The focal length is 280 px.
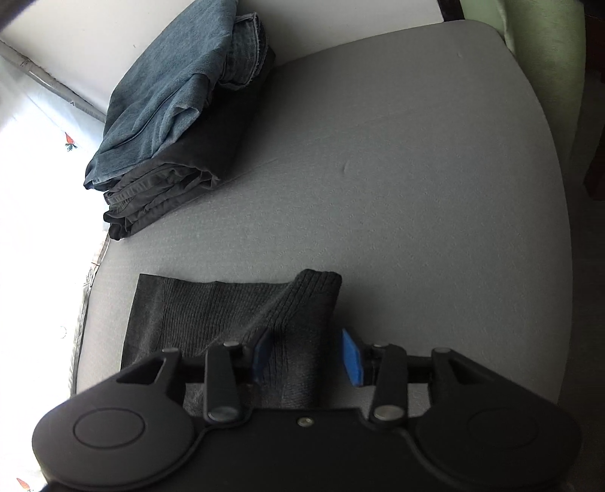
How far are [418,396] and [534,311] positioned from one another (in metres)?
0.085

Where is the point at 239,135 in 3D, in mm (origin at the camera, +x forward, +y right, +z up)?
(313, -84, 155)

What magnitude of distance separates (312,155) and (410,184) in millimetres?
108

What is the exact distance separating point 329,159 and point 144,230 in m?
0.342

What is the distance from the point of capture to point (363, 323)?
17.9 centimetres

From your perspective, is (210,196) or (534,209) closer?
(534,209)

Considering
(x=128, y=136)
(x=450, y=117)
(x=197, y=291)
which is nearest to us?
(x=450, y=117)

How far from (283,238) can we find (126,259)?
34.4 centimetres

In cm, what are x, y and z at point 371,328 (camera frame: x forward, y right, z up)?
(17.5, 4.0, -4.2)

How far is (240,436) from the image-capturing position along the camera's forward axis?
1.92 inches

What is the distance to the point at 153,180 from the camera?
302 mm

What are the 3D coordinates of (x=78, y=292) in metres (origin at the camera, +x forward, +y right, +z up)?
(0.475, -0.517, -0.068)

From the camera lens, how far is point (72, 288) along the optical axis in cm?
46.9

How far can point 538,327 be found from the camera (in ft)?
0.391

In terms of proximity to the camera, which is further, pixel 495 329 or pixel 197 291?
pixel 197 291

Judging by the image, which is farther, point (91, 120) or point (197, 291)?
point (91, 120)

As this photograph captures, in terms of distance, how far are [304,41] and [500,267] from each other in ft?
1.319

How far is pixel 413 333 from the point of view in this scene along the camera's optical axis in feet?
0.524

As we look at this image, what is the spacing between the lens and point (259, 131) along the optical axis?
0.329 meters

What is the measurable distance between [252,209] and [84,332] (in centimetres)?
50.9

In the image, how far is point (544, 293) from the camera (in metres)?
0.123

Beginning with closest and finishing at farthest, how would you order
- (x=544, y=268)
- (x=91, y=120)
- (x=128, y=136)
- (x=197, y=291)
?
(x=544, y=268), (x=197, y=291), (x=128, y=136), (x=91, y=120)

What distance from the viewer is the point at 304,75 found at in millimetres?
332
